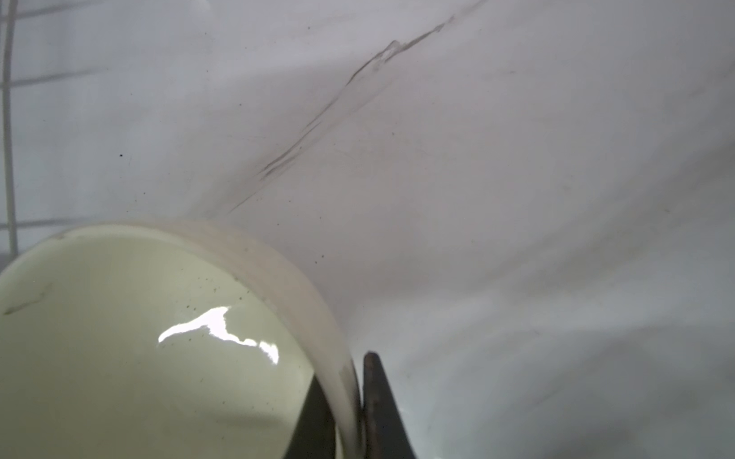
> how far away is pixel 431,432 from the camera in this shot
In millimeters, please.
152
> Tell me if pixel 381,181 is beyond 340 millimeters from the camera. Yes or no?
No
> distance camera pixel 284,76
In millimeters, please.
151
